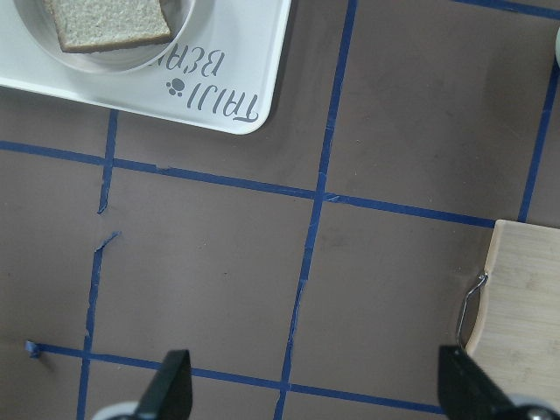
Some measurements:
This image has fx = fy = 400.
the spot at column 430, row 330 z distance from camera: 48.7 cm
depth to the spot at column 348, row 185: 46.8 cm
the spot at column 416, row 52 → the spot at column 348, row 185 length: 16.4 cm
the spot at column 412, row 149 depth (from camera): 46.2 cm
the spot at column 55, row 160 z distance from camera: 46.4 cm
